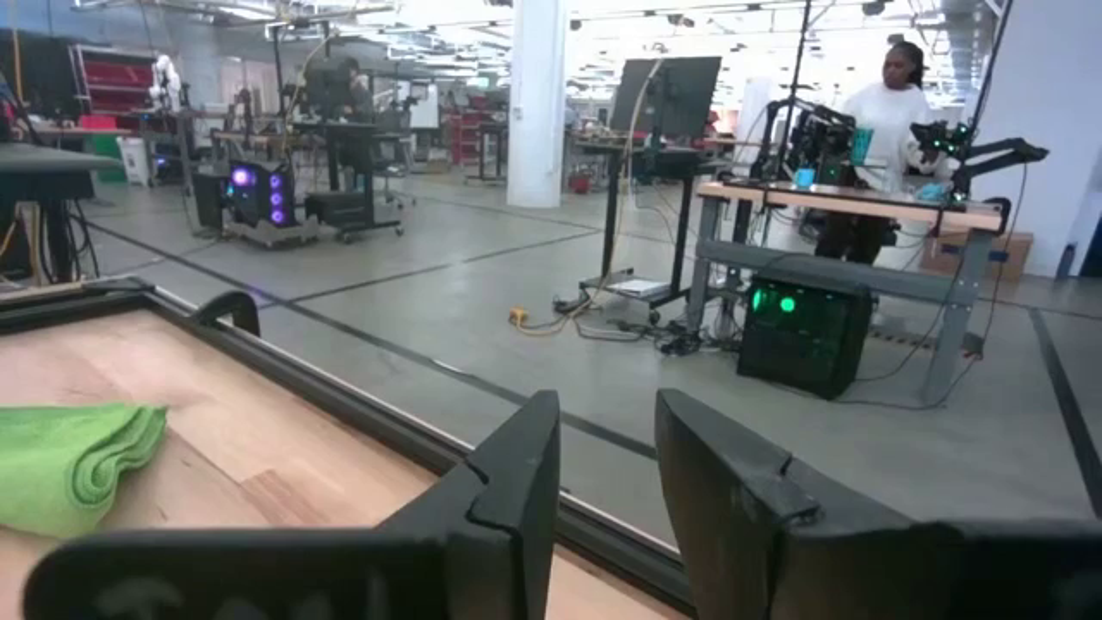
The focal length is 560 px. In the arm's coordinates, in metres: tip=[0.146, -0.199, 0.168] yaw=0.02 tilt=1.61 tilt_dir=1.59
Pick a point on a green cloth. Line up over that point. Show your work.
Green cloth: at (71, 446)
Going straight down, the gripper lands: below the image
Error right in the image ≈ -0.299 m
Error up in the image ≈ 0.208 m
Image right, in the arm's axes = (cos(yaw), sin(yaw)) = (cos(0.02), sin(0.02)) = (1.000, 0.020)
Image up, in the arm's axes = (-sin(yaw), cos(yaw)) = (-0.020, 1.000)
Move = error right * image right + error up * image up = -0.299 * (1.000, 0.020) + 0.208 * (-0.020, 1.000) = (-0.303, 0.202) m
Target = tip + move = (0.146, -0.199) + (-0.303, 0.202) = (-0.157, 0.003) m
Distance to move = sqrt((-0.303)^2 + 0.202^2) = 0.364 m
Lined up to begin with (within 0.02 m)? 0.364 >= 0.02, so no
